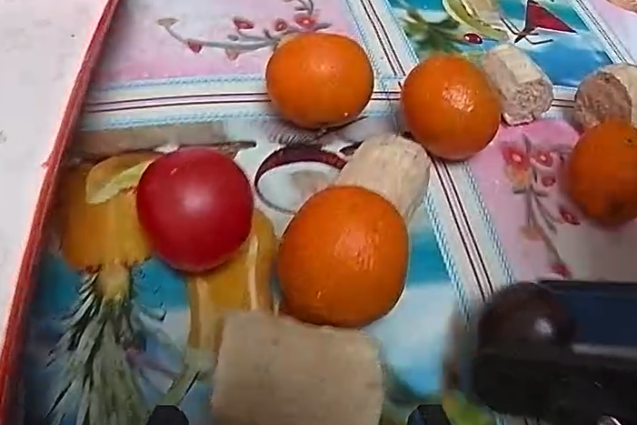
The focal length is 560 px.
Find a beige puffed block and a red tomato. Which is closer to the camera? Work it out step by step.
Beige puffed block: pixel (288, 384), depth ~ 11.5 cm
Red tomato: pixel (192, 196), depth ~ 13.6 cm
Depths: 11.5 < 13.6
Answer: beige puffed block
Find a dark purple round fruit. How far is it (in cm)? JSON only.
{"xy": [525, 310], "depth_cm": 13.2}
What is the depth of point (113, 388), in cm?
13.4
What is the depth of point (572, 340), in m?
0.137
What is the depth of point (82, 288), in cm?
14.7
